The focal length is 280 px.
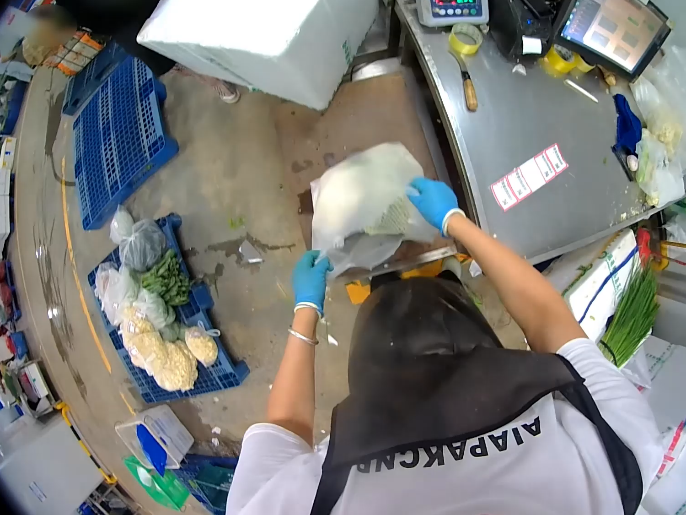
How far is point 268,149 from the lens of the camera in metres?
1.418

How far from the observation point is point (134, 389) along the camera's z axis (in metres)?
1.675

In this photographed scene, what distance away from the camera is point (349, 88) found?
2.604 ft

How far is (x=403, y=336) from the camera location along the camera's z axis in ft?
1.703

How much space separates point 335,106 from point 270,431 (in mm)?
863

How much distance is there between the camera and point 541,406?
185 mm

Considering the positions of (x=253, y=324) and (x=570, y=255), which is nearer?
(x=570, y=255)

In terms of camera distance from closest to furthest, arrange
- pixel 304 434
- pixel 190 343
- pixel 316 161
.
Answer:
pixel 304 434
pixel 316 161
pixel 190 343

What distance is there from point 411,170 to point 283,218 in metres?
0.908

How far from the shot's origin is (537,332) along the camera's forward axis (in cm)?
31.1

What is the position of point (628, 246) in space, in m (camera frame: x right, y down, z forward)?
(1.115, -0.032, 0.673)

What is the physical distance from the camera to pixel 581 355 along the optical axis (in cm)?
21.4

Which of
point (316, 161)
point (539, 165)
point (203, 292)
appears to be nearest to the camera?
point (539, 165)

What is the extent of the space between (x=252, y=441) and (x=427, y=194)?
1.645ft

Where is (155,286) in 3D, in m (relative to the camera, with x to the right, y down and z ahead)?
(-1.006, 0.160, 1.253)

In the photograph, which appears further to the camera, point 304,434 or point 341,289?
point 341,289

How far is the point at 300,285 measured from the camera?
1.692 ft

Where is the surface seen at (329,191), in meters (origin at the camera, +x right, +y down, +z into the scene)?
(-0.034, -0.161, 0.681)

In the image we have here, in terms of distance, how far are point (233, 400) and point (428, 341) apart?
5.518 feet

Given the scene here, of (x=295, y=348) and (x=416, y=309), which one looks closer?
(x=295, y=348)

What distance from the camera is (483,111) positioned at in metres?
0.563

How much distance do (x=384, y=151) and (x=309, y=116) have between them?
0.316 m

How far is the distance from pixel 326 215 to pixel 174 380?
1.373 m
